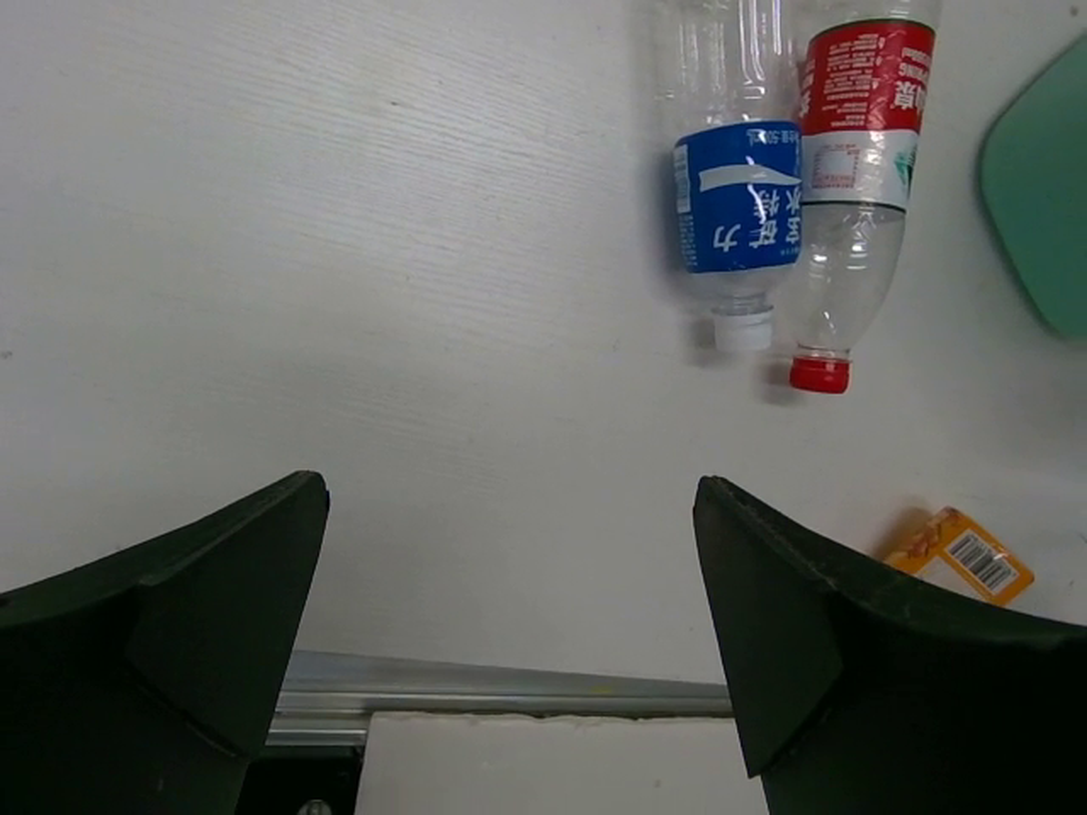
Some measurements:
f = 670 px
Question: Teleop here, how wide is the blue label so I can set the jaws, in meters? Digits only.
Answer: 0.059

Question: Let me know the depth of the bottle seen at (726, 67). Use meters. Digits only.
Answer: 0.371

